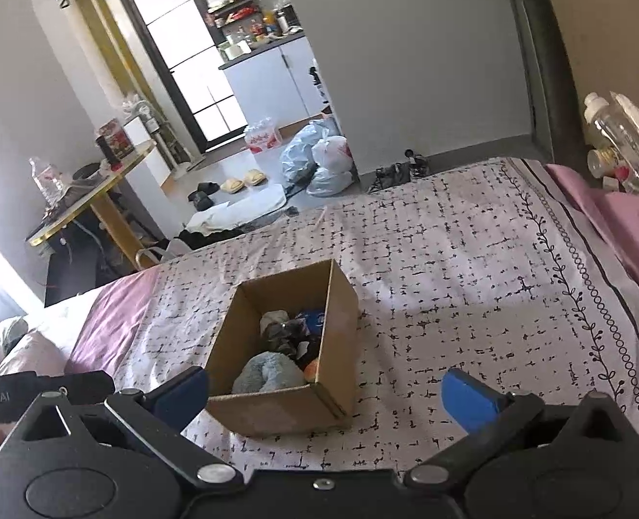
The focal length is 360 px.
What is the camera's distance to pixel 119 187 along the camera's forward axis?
5.399 feet

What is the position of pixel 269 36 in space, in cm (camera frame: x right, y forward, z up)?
(-39.8, 246.4, 177.5)

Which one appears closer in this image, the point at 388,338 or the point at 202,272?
the point at 388,338

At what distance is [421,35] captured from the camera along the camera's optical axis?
1279 mm

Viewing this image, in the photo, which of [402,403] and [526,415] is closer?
[526,415]

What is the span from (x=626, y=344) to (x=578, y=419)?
37.5 centimetres

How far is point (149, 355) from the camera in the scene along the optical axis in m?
0.623

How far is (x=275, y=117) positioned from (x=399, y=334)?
2.603 meters

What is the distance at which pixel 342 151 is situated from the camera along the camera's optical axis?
1.679 meters

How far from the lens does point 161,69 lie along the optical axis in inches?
111.12

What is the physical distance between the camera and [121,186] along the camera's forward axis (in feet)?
5.453

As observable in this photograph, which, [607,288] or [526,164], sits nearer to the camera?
[607,288]

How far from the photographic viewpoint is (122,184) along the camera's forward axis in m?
1.664

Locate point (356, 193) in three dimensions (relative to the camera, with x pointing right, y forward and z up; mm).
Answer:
(175, 1701, 317)

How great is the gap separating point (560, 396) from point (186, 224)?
2238 mm

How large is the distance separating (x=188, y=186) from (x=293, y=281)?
260.4 cm

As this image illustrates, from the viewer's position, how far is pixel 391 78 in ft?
4.652

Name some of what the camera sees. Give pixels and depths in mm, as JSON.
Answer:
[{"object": "blue cloth", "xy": [268, 373], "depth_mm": 390}, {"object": "box", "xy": [283, 407], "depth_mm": 341}]
